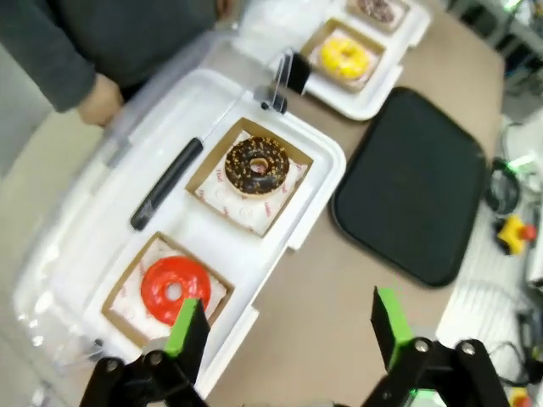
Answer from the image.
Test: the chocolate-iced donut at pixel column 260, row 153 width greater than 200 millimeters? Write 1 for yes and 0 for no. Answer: 0
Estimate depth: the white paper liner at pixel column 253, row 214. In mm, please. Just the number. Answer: 440
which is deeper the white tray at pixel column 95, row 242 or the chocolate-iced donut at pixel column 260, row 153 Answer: chocolate-iced donut
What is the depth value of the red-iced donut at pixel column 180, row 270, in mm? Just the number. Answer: 378
